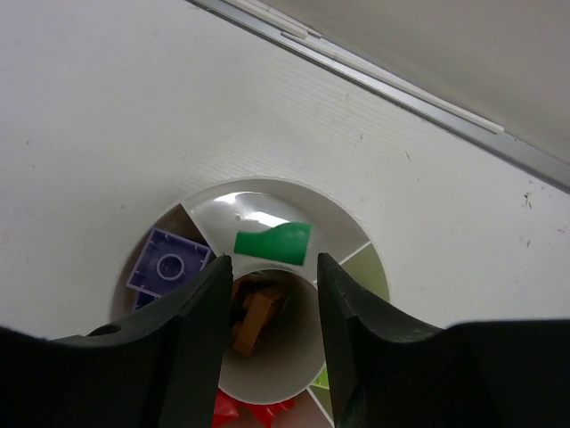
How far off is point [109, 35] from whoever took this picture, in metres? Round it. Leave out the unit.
0.25
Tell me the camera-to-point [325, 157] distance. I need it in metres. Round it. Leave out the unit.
0.29
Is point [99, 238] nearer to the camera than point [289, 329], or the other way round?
point [289, 329]
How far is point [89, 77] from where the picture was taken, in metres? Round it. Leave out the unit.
0.25
